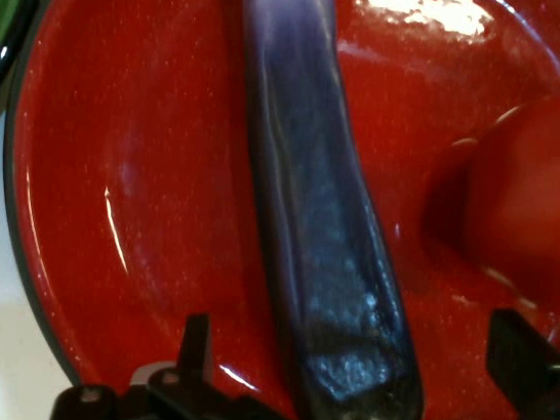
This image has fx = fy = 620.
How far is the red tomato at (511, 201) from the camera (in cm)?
20.3
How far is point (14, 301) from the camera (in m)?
0.221
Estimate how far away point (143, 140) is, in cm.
22.5
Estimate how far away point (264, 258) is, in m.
0.211
